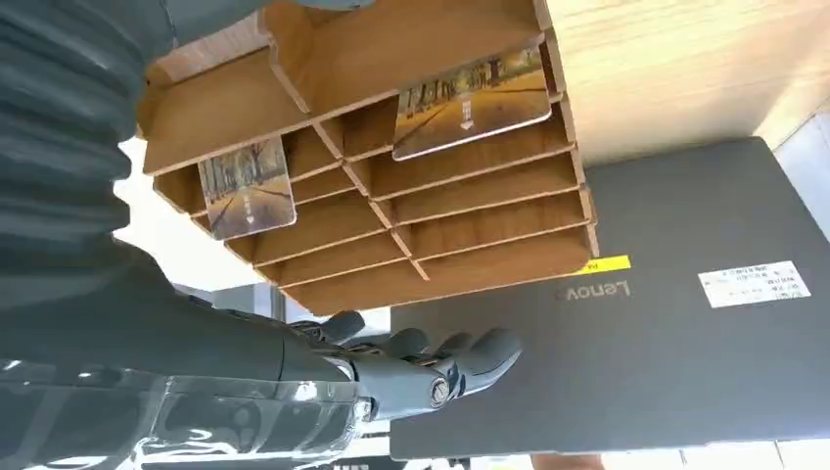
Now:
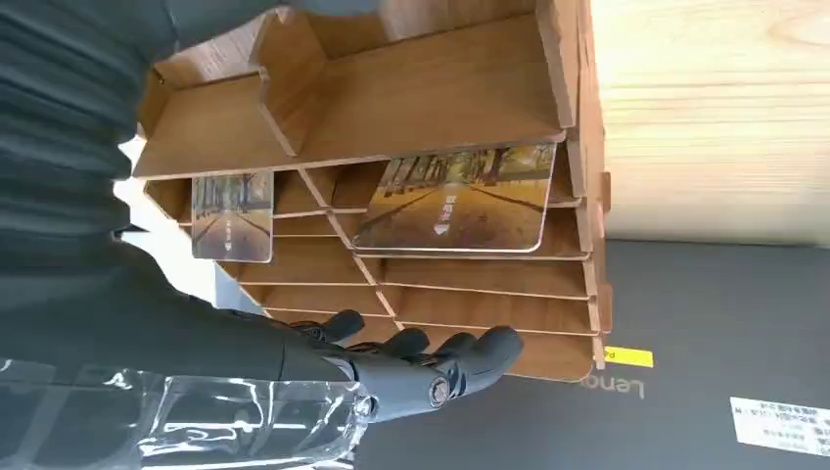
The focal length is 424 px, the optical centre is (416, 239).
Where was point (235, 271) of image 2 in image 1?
[248, 256]
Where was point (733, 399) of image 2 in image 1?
[701, 276]
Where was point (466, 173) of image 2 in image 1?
[472, 84]
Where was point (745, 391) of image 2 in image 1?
[709, 266]
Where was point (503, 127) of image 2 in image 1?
[492, 42]
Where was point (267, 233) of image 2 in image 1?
[288, 197]
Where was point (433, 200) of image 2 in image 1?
[451, 109]
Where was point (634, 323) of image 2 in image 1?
[607, 235]
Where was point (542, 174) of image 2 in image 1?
[535, 67]
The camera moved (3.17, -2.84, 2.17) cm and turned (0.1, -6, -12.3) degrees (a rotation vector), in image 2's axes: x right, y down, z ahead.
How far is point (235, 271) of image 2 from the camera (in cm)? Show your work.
Same point in image 1: (248, 256)
Lens distortion: small
Corrected for the turn = (248, 256) rotated by (-0.1, 6, 12.3) degrees = (297, 226)
Disparity in x = 297 - 235 = 62 px
Pixels from centre = 297 - 416 = -119 px
Depth = (focal length · move right - pixels from centre · move ahead) / disparity = (424 · 3.17 - (-119) · 2.17) / 62 = (1344.08 - (-258.23)) / 62 = 1602.31 / 62 = 25.8 cm
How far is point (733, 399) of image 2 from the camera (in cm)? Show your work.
Same point in image 1: (701, 276)
Lens distortion: small
Corrected for the turn = (701, 276) rotated by (-0.1, 6, 12.3) degrees = (754, 349)
Disparity in y = 349 - 399 = -50 px
Pixels from centre = 349 - 239 = 110 px
Depth = (focal length · move down - pixels from centre · move ahead) / disparity = (424 · (-2.84) - 110 · 2.17) / (-50) = (-1204.16 - 238.7) / (-50) = -1442.86 / (-50) = 28.9 cm
